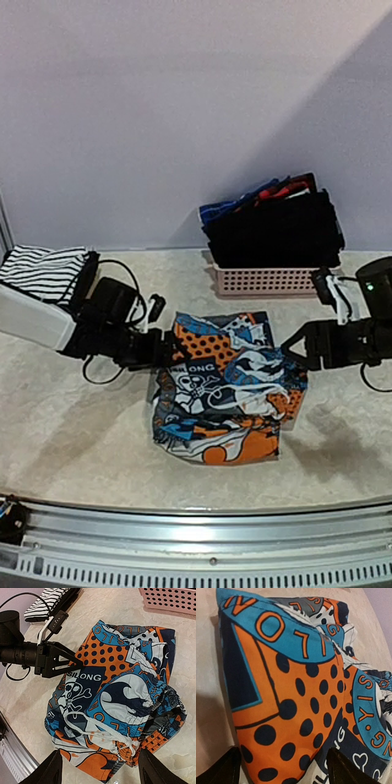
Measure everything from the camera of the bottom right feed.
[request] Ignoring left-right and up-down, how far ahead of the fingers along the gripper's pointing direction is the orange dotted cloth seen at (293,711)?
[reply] 0.6 cm
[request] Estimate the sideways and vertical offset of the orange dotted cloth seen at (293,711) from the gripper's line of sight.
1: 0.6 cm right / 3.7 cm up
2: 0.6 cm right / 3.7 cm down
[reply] 1
